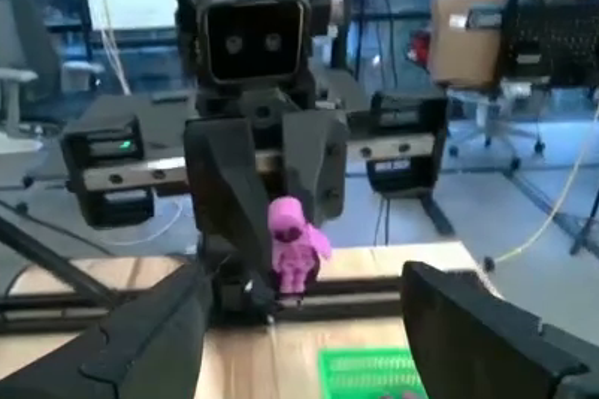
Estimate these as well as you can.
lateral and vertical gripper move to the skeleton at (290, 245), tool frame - 0.1 in to the left / 0.9 in down
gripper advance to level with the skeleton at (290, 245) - 2.5 in
